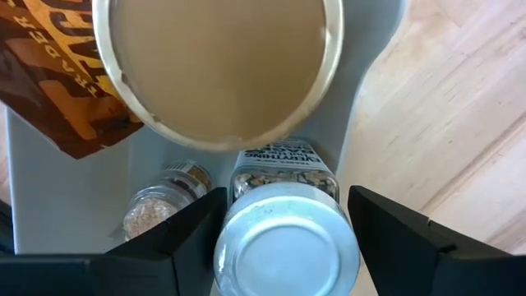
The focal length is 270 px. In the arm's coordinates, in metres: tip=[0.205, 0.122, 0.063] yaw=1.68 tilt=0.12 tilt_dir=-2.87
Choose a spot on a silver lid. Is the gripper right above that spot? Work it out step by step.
Silver lid: at (286, 246)
Spot straight below the gripper: (289, 196)
Offset right in the picture: about -0.004 m
Offset up in the picture: about 0.000 m
Picture right, in the arm's axes = (cos(yaw), sin(yaw)) = (cos(1.68), sin(1.68)) = (-0.109, 0.994)
Picture up, in the arm's axes = (-sin(yaw), cos(yaw)) = (-0.994, -0.109)
Move = offset right * picture right + offset up * picture up = -0.004 * (-0.109, 0.994) + 0.000 * (-0.994, -0.109) = (0.000, -0.004) m
New position = tip + move = (0.205, 0.122) + (0.000, -0.004) = (0.205, 0.118) m
Length of the move = sqrt(0.000^2 + (-0.004)^2) = 0.004 m
Lined up (within 0.02 m)? 0.004 < 0.02, so yes
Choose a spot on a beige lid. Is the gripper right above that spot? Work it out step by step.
Beige lid: at (219, 61)
Spot straight below the gripper: (289, 196)
Offset right in the picture: about -0.021 m
Offset up in the picture: about 0.050 m
Picture right, in the arm's axes = (cos(yaw), sin(yaw)) = (cos(1.68), sin(1.68)) = (-0.109, 0.994)
Picture up, in the arm's axes = (-sin(yaw), cos(yaw)) = (-0.994, -0.109)
Move = offset right * picture right + offset up * picture up = -0.021 * (-0.109, 0.994) + 0.050 * (-0.994, -0.109) = (-0.047, -0.026) m
New position = tip + move = (0.205, 0.122) + (-0.047, -0.026) = (0.158, 0.096) m
Length of the move = sqrt((-0.047)^2 + (-0.026)^2) = 0.054 m
Lined up (within 0.02 m)? 0.054 >= 0.02, so no
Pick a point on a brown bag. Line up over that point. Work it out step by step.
Brown bag: at (49, 82)
Spot straight below the gripper: (289, 196)
Offset right in the picture: about -0.067 m
Offset up in the picture: about 0.046 m
Picture right, in the arm's axes = (cos(yaw), sin(yaw)) = (cos(1.68), sin(1.68)) = (-0.109, 0.994)
Picture up, in the arm's axes = (-sin(yaw), cos(yaw)) = (-0.994, -0.109)
Move = offset right * picture right + offset up * picture up = -0.067 * (-0.109, 0.994) + 0.046 * (-0.994, -0.109) = (-0.038, -0.072) m
New position = tip + move = (0.205, 0.122) + (-0.038, -0.072) = (0.167, 0.050) m
Length of the move = sqrt((-0.038)^2 + (-0.072)^2) = 0.081 m
Lined up before moving (within 0.02 m)? 0.081 >= 0.02, so no
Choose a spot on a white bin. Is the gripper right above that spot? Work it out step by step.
White bin: at (343, 72)
Spot straight below the gripper: (289, 196)
Offset right in the picture: about 0.039 m
Offset up in the picture: about 0.053 m
Picture right, in the arm's axes = (cos(yaw), sin(yaw)) = (cos(1.68), sin(1.68)) = (-0.109, 0.994)
Picture up, in the arm's axes = (-sin(yaw), cos(yaw)) = (-0.994, -0.109)
Move = offset right * picture right + offset up * picture up = 0.039 * (-0.109, 0.994) + 0.053 * (-0.994, -0.109) = (-0.057, 0.033) m
New position = tip + move = (0.205, 0.122) + (-0.057, 0.033) = (0.148, 0.155) m
Length of the move = sqrt((-0.057)^2 + 0.033^2) = 0.066 m
Lined up (within 0.02 m)? 0.066 >= 0.02, so no
